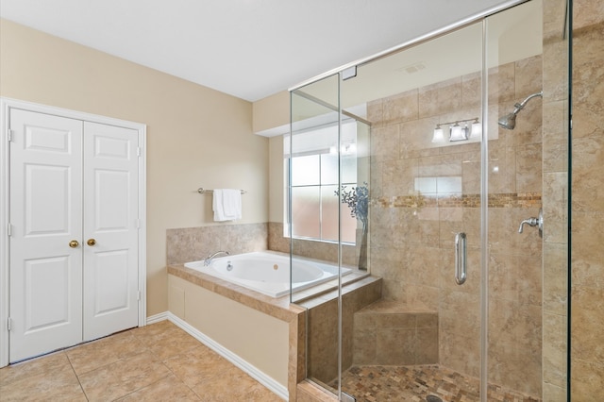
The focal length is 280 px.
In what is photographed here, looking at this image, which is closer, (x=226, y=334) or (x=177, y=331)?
(x=226, y=334)

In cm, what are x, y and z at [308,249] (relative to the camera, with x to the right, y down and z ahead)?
(5, 38, 219)

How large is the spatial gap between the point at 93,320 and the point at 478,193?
3330mm

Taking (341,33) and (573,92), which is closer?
(573,92)

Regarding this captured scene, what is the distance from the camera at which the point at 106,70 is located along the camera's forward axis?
260cm

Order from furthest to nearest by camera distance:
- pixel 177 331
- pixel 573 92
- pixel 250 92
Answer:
pixel 250 92 → pixel 177 331 → pixel 573 92

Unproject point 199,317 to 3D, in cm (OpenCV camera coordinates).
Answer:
(-95, 109, 259)

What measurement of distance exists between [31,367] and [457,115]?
144 inches

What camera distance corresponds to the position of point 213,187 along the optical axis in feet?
11.4

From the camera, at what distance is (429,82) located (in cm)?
214

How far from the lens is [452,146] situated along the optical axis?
2.01 meters

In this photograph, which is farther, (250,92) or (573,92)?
(250,92)

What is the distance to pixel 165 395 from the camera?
182 centimetres

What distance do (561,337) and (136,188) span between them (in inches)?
130

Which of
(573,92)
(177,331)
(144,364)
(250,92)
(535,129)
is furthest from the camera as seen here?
(250,92)

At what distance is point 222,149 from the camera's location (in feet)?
11.6

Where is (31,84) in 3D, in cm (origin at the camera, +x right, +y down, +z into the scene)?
(-217, -94, 223)

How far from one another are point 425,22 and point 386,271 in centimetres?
195

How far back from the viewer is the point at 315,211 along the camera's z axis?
90.9 inches

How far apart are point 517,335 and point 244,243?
2.97 metres

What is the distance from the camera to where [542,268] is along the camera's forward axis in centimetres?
143

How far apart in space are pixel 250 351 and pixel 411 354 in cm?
116

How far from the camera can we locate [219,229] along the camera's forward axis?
350cm
